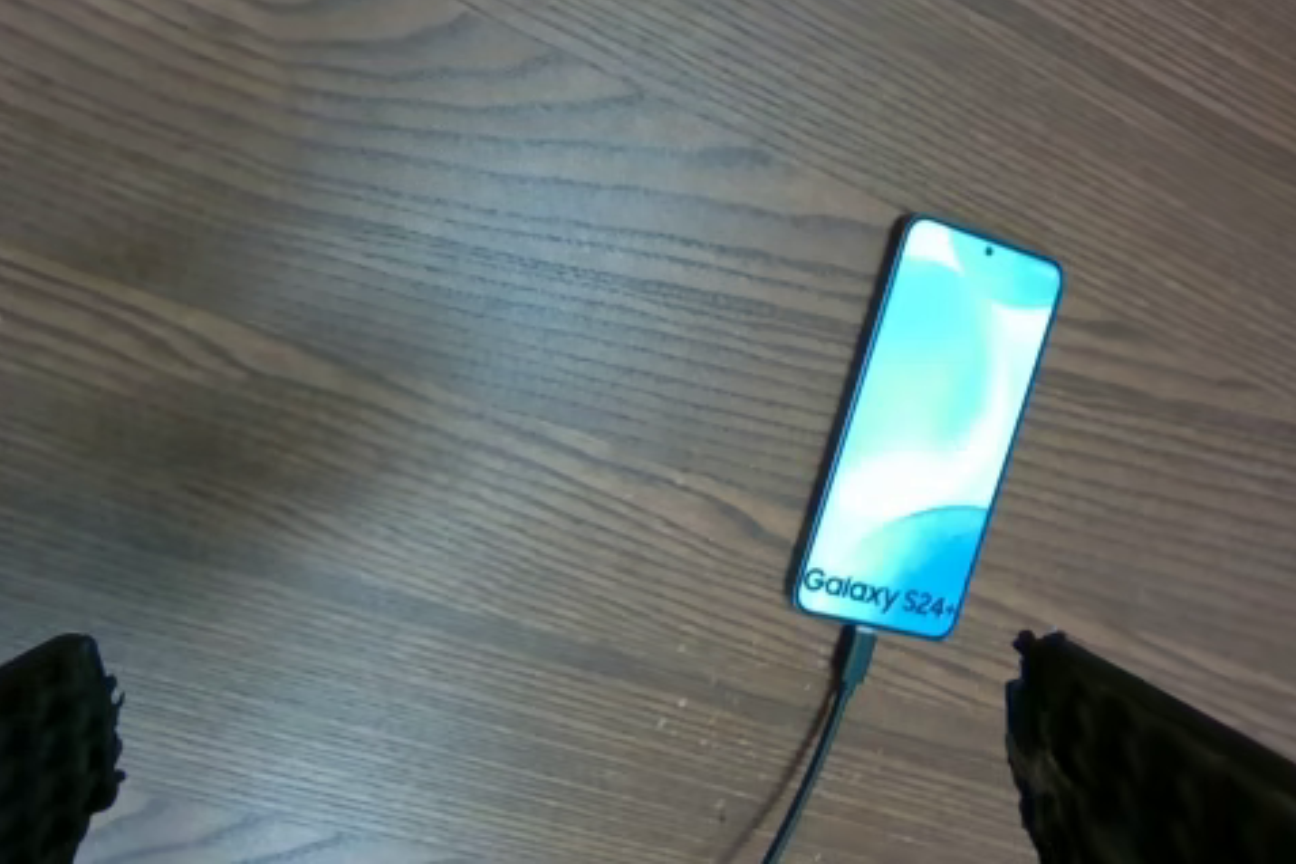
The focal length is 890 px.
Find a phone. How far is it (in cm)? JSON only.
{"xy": [965, 305], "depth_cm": 33.6}
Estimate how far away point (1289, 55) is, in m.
0.367
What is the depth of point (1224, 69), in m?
0.360
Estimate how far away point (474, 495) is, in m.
0.310
